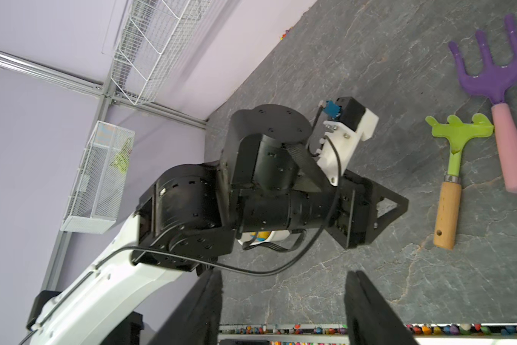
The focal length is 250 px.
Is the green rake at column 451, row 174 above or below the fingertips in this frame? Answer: above
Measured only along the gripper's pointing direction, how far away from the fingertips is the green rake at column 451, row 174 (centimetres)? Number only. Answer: 22.8
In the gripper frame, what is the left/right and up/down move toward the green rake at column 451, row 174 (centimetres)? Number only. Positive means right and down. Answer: (22.9, 9.9)
